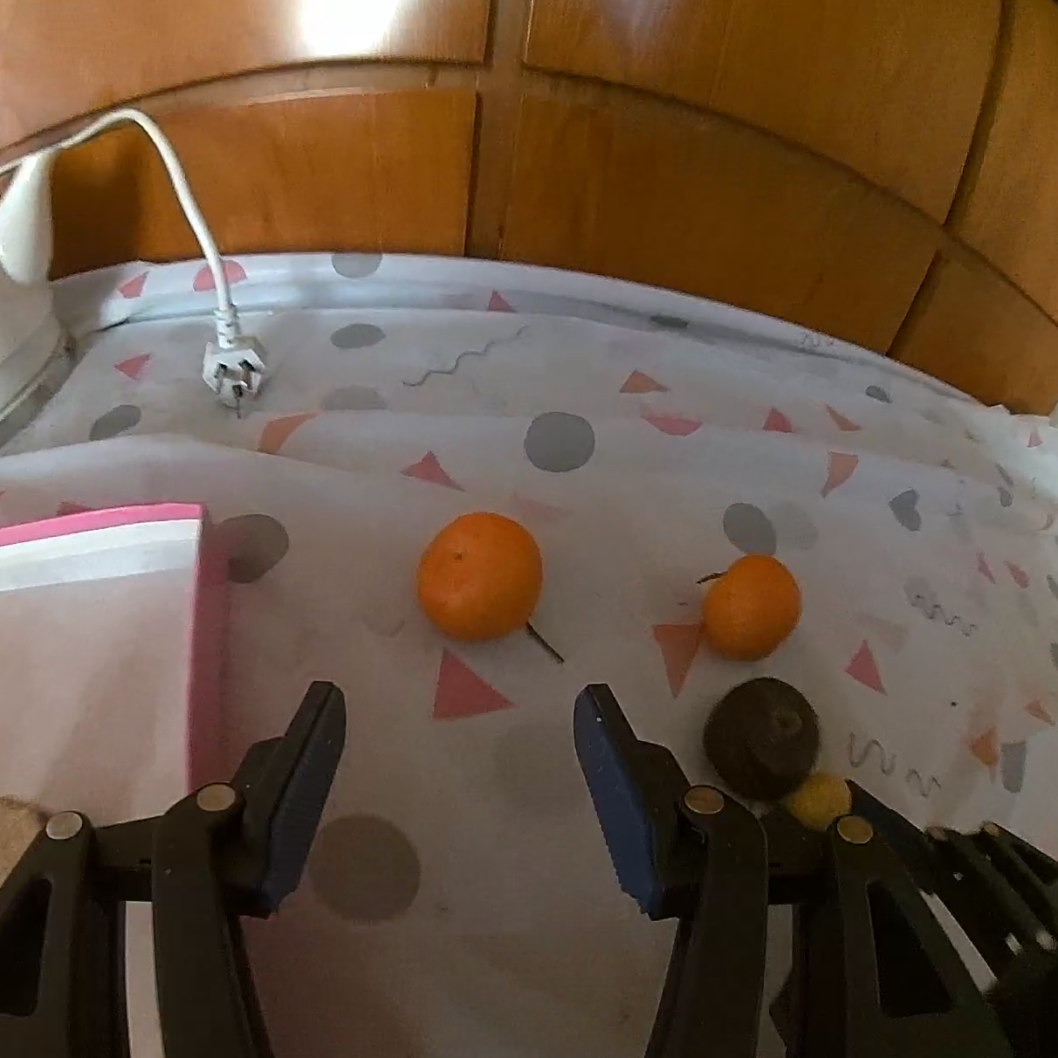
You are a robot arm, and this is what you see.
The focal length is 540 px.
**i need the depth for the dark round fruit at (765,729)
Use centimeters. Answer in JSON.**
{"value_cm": 14.3}

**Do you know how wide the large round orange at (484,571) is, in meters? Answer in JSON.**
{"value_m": 0.038}

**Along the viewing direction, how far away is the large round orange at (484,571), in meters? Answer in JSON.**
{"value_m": 0.157}

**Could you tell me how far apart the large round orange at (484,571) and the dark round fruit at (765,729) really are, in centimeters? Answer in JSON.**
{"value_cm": 10.3}

